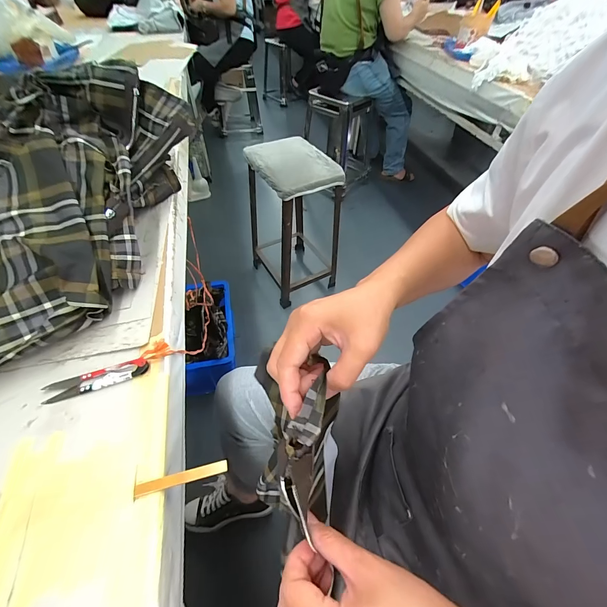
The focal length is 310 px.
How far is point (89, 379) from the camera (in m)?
0.33
